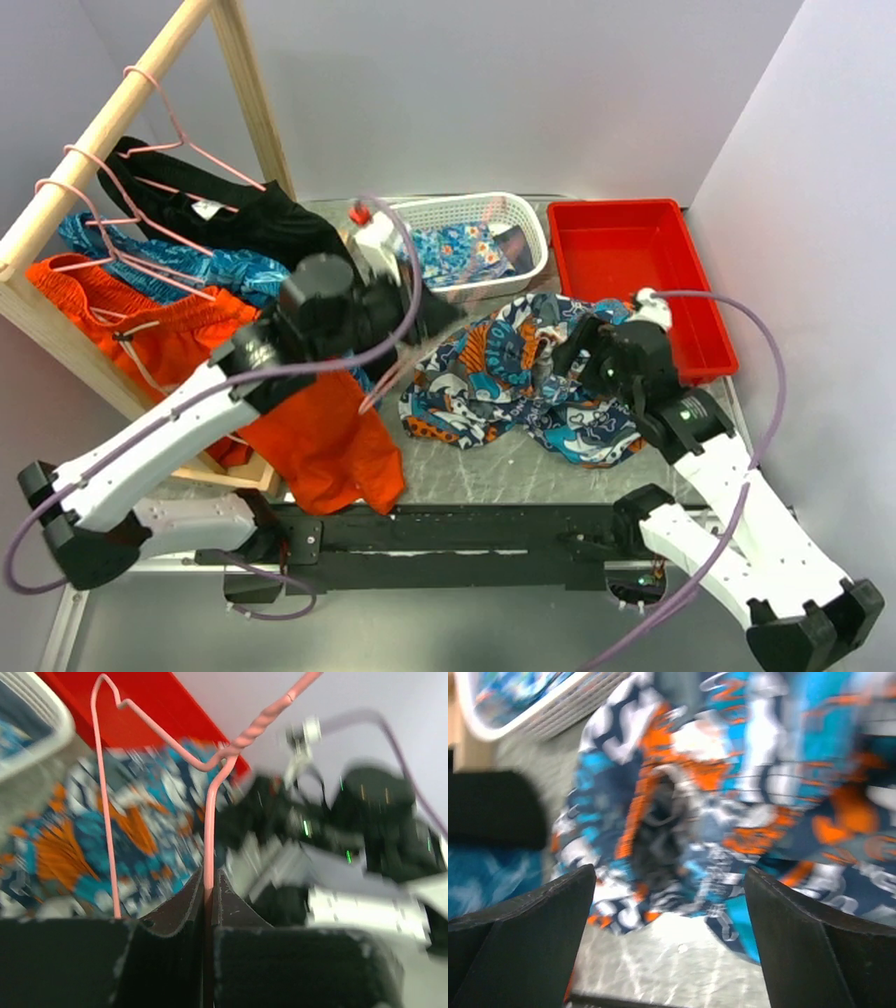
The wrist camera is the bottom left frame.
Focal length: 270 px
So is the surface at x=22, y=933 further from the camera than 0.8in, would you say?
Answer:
Yes
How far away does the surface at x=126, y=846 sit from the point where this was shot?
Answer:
15.5in
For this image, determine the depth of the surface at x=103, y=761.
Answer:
17.3in
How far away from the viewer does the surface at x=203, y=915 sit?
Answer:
3.6in
